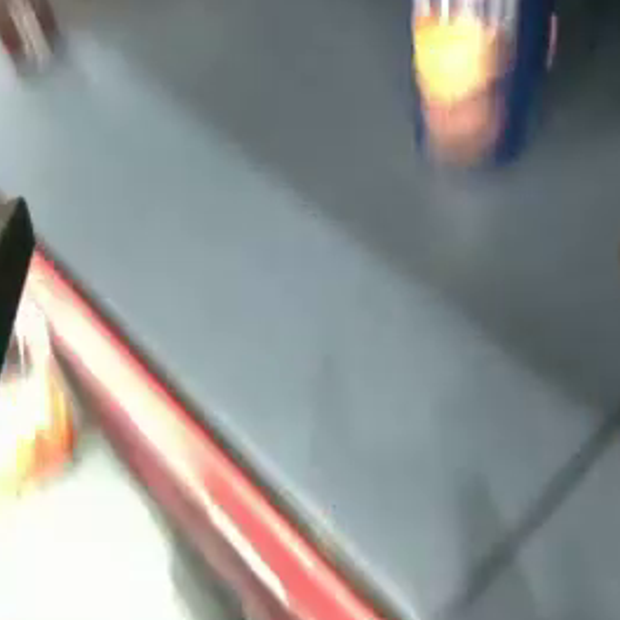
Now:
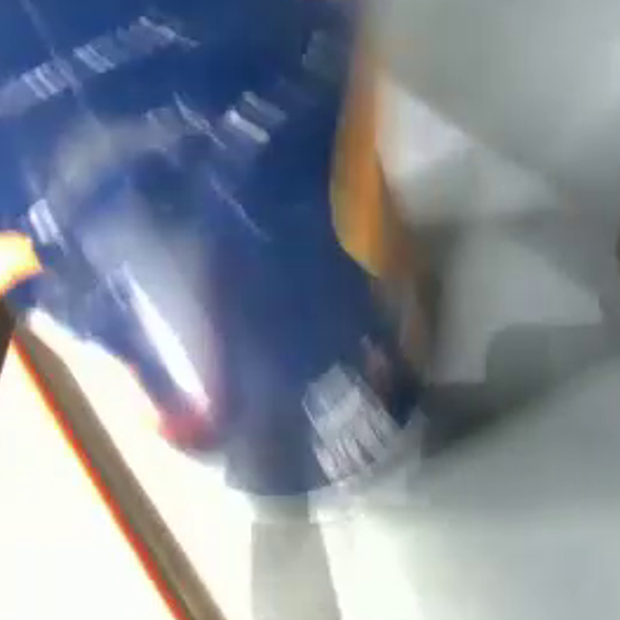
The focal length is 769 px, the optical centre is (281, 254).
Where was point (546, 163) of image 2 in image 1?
[426, 277]
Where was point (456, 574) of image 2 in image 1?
[397, 481]
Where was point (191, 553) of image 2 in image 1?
[275, 487]
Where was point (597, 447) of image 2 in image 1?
[454, 420]
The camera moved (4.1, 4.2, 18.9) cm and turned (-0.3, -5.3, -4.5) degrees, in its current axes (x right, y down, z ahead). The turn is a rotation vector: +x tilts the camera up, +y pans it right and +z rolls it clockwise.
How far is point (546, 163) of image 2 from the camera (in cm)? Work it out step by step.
In image 1: (426, 277)
Lens distortion: small
With the camera's turn undone = (426, 277) rotated by (0.3, 5.3, 4.5) degrees = (499, 288)
Disparity in y = 288 - 163 = 125 px
Pixels from centre = 288 - 254 = 34 px
Depth = (focal length * move down - pixels from centre * move ahead) / disparity = (769 * 4.2 - 34 * 18.9) / 125 = (3229.8 - 642.6) / 125 = 2587.2 / 125 = 20.7 cm
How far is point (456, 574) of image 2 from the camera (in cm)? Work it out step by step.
In image 1: (397, 481)
Lens distortion: small
With the camera's turn undone = (397, 481) rotated by (0.3, 5.3, 4.5) degrees = (452, 492)
Disparity in y = 492 - 574 = -82 px
Pixels from centre = 492 - 254 = 238 px
Depth = (focal length * move down - pixels from centre * move ahead) / disparity = (769 * 4.2 - 238 * 18.9) / (-82) = (3229.8 - 4498.2) / (-82) = -1268.4 / (-82) = 15.5 cm
